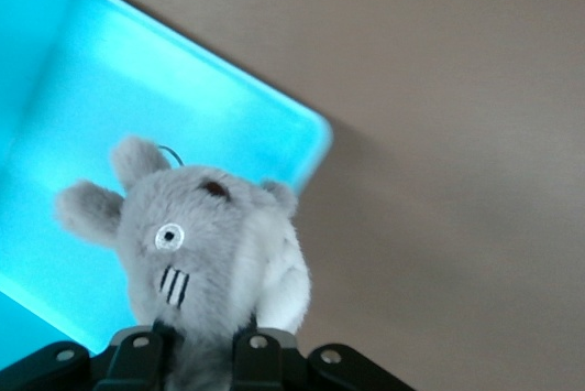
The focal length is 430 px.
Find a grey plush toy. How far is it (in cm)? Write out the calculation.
Position in the image: (202, 239)
Endpoints: (130, 301), (290, 224)
Span in the image = √((290 − 130)² + (301 − 224)²) = 178 px
True span ≈ 6.3 cm
Distance = focal length × true span / span in the image = 430 × 6.3 / 178 = 15.2 cm
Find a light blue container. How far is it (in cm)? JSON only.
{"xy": [46, 71], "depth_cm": 36.9}
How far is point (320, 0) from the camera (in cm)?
32.1
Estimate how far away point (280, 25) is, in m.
0.329
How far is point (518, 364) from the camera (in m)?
0.348
